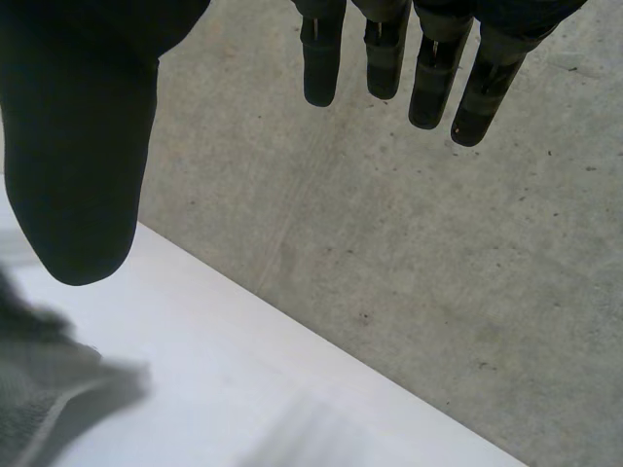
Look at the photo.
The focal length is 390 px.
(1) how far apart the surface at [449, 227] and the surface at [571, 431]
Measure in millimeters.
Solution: 357 mm
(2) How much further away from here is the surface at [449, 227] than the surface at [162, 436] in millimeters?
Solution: 225 mm
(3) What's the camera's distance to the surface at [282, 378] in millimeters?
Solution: 559 mm
